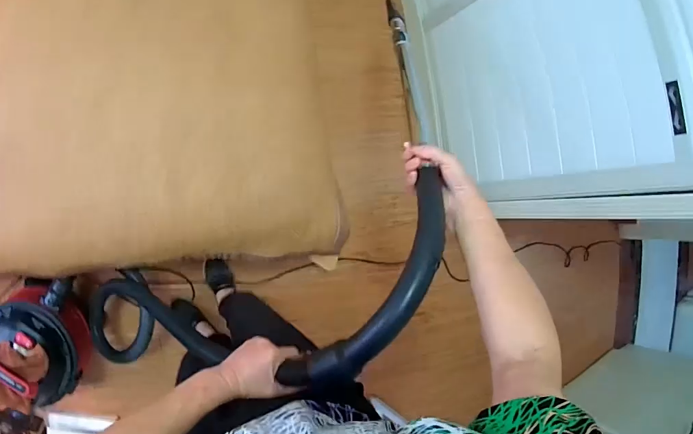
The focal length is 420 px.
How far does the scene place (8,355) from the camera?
2.194ft

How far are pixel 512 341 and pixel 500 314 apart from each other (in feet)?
0.120

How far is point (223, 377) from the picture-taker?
514mm

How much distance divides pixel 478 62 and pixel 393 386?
1.552 m

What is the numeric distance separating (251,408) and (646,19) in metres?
1.141

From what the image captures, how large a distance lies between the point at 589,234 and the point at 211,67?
218.9cm

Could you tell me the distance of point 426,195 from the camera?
0.540 meters

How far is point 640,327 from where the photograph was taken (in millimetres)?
2621

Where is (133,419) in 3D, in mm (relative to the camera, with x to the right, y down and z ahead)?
(-233, 236, 394)

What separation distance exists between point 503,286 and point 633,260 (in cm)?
265.3

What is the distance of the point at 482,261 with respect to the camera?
498 mm

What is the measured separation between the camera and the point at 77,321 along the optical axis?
962 mm

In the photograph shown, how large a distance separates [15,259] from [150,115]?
1.408ft

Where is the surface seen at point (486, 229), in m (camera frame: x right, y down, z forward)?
(0.180, 0.017, 0.515)

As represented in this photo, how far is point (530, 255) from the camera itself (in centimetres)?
213.8

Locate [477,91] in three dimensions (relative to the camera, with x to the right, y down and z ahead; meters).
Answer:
(0.468, -0.428, 1.370)

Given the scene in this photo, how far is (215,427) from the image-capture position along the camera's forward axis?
491 millimetres

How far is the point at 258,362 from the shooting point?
529mm
